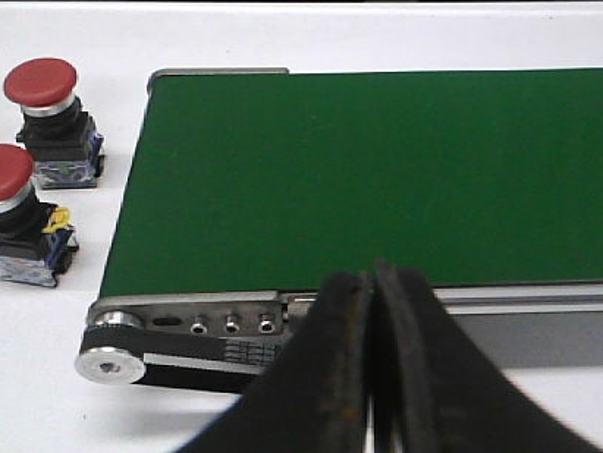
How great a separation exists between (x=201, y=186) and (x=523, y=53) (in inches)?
11.62

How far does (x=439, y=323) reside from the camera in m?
0.099

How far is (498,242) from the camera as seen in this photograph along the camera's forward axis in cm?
32.5

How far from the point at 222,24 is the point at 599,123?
308 millimetres

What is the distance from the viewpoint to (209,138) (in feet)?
1.242

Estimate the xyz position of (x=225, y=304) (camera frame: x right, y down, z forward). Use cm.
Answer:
(-3.2, 3.2, 31.3)

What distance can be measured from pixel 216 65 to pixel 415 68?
14.7 centimetres

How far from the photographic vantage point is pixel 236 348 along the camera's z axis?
312mm

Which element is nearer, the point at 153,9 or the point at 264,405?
the point at 264,405

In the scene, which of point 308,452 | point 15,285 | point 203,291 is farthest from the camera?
point 15,285

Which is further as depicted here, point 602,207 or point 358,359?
point 602,207

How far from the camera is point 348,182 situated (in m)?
0.354

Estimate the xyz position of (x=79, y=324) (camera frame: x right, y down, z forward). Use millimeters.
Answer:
(-112, 49, 390)

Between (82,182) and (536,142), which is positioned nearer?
(536,142)

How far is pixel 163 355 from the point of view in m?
0.305

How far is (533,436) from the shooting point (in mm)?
71

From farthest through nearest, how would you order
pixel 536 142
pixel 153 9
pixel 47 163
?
1. pixel 153 9
2. pixel 47 163
3. pixel 536 142

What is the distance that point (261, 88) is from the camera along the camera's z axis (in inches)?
15.81

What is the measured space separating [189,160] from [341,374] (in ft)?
0.963

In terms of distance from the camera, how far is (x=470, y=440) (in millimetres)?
70

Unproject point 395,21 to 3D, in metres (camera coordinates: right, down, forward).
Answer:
(0.074, -0.163, 0.556)

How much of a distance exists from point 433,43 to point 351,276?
45.5cm

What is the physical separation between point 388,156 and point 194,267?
11.2 centimetres
